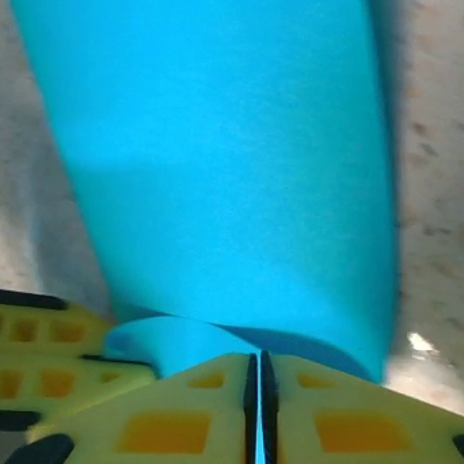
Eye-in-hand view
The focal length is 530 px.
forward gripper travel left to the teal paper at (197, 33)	40 millimetres
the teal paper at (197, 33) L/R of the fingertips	left
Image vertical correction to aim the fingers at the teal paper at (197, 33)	up
